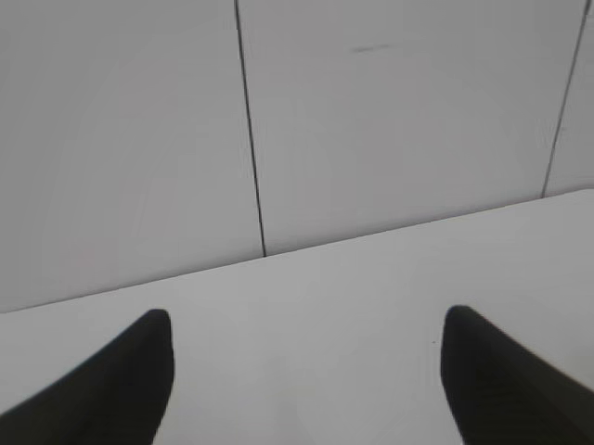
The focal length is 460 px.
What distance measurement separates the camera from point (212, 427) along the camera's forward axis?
36.1 cm

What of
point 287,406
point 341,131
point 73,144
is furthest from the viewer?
point 341,131

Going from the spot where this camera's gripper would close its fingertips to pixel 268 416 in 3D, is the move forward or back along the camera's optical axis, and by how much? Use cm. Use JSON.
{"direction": "forward", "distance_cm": 24.5}

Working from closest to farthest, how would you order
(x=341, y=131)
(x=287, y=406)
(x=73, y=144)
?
(x=287, y=406), (x=73, y=144), (x=341, y=131)

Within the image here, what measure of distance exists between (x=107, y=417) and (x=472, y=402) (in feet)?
0.246

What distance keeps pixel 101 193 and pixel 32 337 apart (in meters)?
0.161

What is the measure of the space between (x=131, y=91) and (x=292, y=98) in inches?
6.56

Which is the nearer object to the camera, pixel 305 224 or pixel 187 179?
pixel 187 179

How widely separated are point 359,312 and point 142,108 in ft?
0.990

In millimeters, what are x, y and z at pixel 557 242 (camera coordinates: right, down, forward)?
(301, 41, 532)

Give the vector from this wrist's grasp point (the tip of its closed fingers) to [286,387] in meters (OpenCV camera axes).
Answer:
(-0.012, 0.117, 0.268)

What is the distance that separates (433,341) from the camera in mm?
418

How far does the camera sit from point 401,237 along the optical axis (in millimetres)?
567

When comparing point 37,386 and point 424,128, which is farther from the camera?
point 424,128

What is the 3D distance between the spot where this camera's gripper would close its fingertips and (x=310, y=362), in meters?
0.306

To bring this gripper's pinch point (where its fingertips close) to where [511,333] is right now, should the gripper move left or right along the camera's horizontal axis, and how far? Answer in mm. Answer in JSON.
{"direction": "right", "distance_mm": 193}

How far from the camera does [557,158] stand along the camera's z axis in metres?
0.639

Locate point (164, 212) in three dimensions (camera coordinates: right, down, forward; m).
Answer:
(-0.152, 0.006, 0.526)

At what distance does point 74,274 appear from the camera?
0.529 meters

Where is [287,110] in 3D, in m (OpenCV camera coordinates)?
(-0.011, -0.108, 0.508)

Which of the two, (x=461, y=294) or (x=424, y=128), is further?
(x=424, y=128)

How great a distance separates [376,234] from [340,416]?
0.263 m

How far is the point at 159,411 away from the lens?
0.109 m

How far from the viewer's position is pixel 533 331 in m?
0.419

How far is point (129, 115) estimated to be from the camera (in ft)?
1.533

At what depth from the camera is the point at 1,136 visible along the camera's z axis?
445mm

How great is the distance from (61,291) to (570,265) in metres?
0.568
